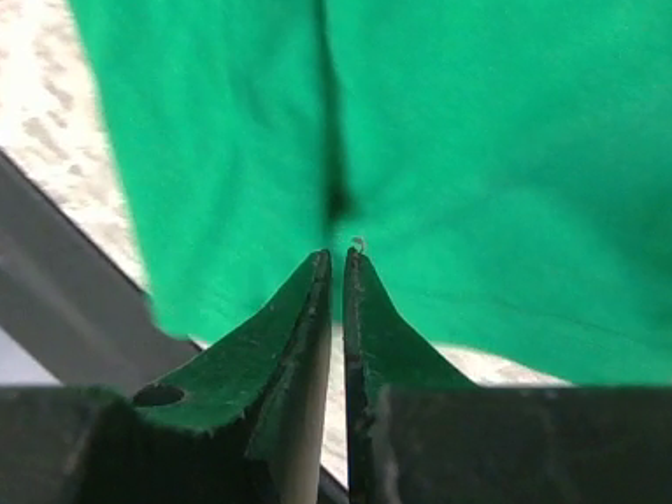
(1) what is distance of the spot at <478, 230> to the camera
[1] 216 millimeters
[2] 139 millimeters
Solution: 1
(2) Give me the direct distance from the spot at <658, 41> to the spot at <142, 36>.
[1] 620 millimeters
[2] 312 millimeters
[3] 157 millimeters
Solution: 3
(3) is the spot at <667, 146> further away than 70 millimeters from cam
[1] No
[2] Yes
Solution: 2
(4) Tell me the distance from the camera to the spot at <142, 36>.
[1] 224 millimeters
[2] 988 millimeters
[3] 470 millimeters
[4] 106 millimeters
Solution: 1
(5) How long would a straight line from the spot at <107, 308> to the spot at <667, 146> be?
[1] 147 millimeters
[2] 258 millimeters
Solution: 2
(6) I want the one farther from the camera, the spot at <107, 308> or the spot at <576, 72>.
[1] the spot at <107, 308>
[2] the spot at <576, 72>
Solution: 1
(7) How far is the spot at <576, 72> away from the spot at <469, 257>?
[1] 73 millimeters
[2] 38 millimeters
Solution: 1
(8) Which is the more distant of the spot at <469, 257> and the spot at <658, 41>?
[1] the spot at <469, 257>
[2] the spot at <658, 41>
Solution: 1
